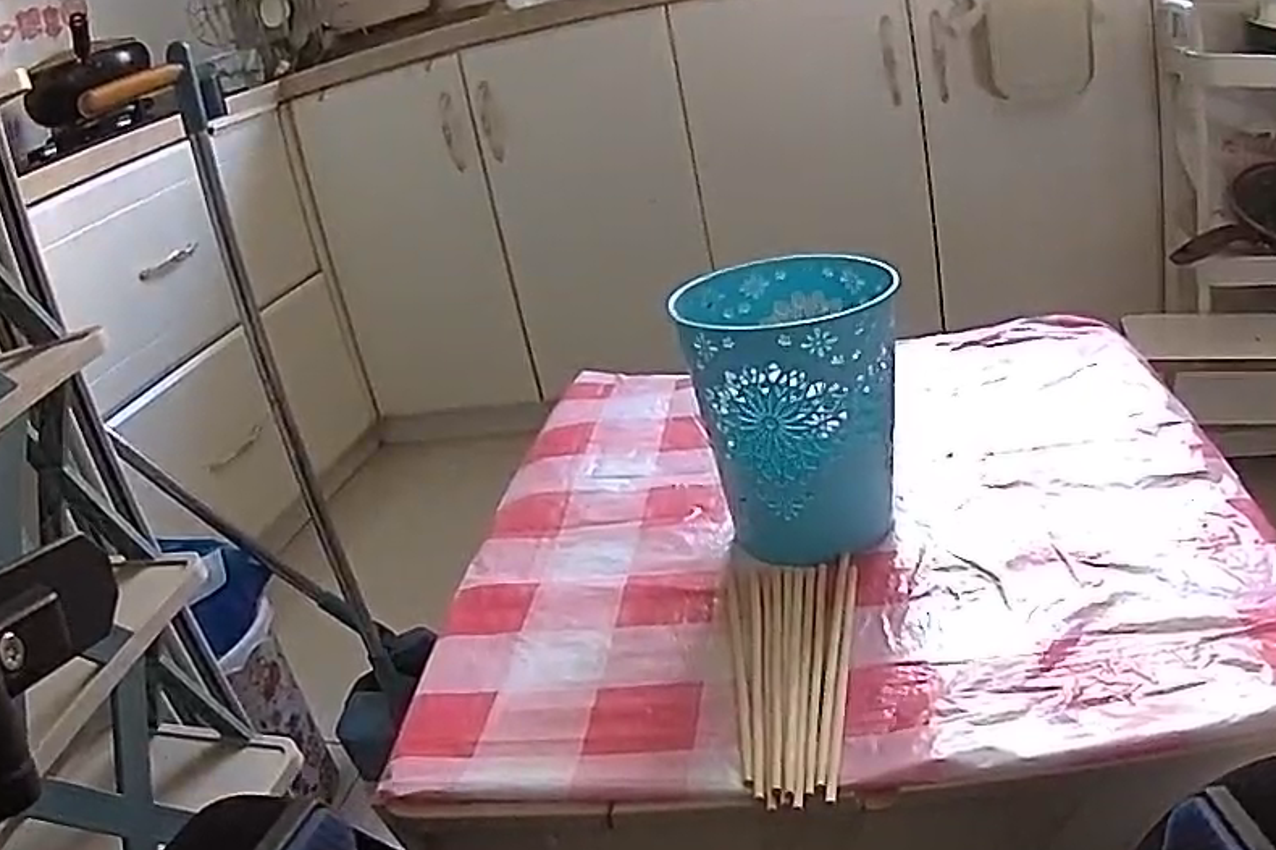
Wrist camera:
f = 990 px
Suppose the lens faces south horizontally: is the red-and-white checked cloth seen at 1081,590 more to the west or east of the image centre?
West.
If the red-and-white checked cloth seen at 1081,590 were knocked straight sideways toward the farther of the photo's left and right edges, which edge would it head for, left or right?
Left.
